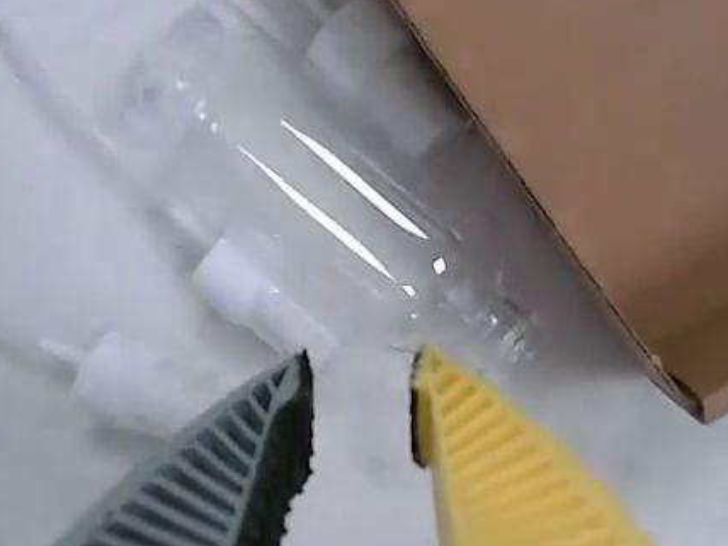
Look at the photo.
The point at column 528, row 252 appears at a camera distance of 8.0 inches.
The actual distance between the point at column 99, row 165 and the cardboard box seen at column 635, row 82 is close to 5.9 inches.
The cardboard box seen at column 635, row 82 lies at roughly 7.7 inches from the camera.
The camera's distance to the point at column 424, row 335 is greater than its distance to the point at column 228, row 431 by 3.8 inches.
